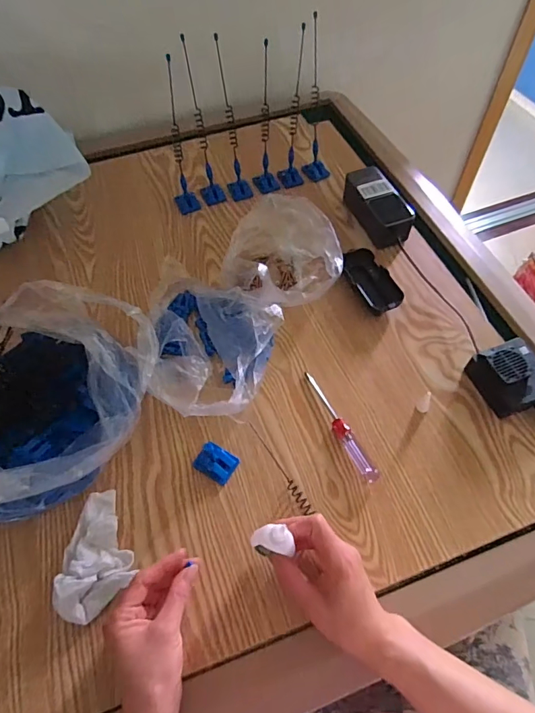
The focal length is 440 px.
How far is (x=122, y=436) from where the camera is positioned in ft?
1.517

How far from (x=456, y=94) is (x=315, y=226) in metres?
0.949

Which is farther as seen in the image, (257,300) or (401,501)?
(257,300)

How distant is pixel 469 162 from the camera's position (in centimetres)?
136.6

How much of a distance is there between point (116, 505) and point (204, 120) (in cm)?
54.9

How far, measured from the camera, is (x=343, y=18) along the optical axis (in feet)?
3.881

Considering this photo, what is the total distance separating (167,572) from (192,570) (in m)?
0.022

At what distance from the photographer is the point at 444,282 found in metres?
0.640

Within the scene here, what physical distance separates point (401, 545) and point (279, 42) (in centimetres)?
64.1

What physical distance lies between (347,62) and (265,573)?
4.461 feet

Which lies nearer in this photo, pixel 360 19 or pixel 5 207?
pixel 5 207

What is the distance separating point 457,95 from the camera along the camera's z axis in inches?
48.61

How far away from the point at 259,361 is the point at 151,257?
27.2 centimetres

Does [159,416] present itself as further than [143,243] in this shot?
No

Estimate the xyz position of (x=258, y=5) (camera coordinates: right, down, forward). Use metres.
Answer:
(-0.011, -0.443, 0.554)

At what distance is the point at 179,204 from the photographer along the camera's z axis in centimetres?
73.5

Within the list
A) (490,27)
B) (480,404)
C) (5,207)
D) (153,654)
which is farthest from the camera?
(490,27)

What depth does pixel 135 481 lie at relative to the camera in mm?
495

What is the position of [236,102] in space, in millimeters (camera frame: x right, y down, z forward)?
(-45, -372, 643)

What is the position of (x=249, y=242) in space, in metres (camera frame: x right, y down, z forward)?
(-0.027, -0.171, 0.660)

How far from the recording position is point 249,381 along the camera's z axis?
0.521 m

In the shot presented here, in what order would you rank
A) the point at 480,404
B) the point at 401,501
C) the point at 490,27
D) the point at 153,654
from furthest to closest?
the point at 490,27 → the point at 480,404 → the point at 401,501 → the point at 153,654

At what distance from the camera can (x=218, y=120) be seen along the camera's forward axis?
660 mm
